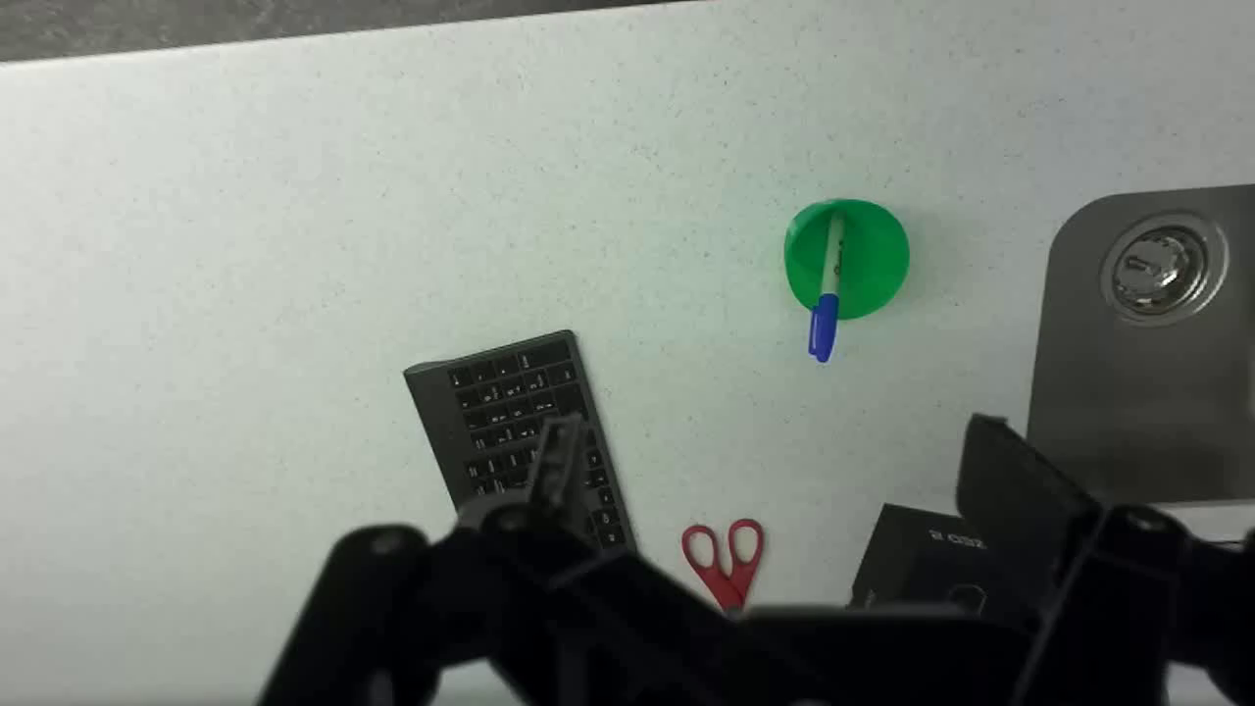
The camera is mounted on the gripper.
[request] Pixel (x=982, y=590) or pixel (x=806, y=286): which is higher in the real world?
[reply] Pixel (x=806, y=286).
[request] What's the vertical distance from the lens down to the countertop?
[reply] 53.7 centimeters.
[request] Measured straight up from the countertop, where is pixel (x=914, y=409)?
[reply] 0.0 centimeters.
